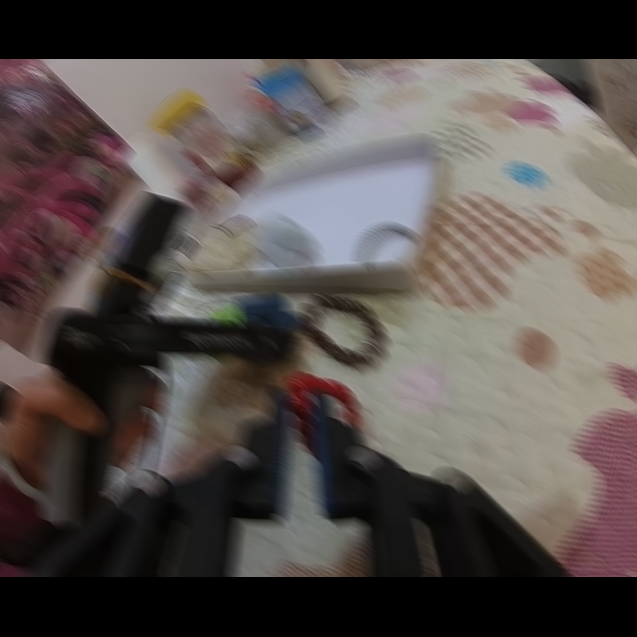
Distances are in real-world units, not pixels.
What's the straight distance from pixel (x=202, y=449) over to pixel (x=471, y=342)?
About 238 mm.
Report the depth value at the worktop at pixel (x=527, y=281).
About 175 mm.
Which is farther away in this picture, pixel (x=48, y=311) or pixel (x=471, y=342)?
Pixel (x=48, y=311).
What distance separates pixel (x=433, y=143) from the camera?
About 286 mm.
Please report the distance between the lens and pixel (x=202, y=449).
About 238 mm.
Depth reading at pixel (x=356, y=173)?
About 369 mm.
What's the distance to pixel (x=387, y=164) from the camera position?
About 339 mm.
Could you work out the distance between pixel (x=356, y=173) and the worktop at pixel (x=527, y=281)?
About 276 mm.
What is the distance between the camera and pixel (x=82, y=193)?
About 426 mm.
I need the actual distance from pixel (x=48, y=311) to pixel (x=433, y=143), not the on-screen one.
About 682 mm.
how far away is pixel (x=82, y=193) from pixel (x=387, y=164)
About 576 mm.
